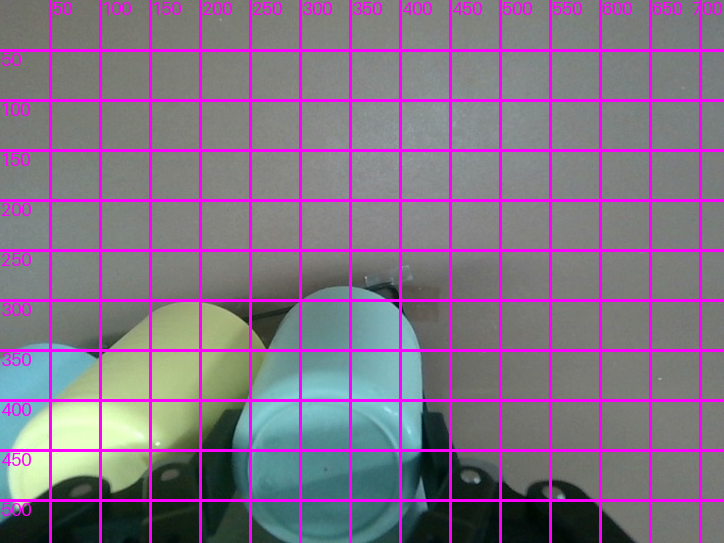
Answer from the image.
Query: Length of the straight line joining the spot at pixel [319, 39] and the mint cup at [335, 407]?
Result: 23.2 cm
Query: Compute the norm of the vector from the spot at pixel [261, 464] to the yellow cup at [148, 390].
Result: 4.7 cm
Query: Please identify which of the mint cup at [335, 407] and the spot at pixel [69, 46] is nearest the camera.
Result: the mint cup at [335, 407]
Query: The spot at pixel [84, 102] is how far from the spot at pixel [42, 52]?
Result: 3.8 cm
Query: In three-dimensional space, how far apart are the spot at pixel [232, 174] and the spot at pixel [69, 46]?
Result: 12.7 cm
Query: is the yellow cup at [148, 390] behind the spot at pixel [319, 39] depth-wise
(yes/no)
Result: no
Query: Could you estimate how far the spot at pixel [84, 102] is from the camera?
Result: 27.4 cm
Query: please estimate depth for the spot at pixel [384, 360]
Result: 14.5 cm
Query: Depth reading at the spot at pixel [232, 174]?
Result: 27.9 cm
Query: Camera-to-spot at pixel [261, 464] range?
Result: 12.7 cm
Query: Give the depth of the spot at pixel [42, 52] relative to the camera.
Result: 27.1 cm
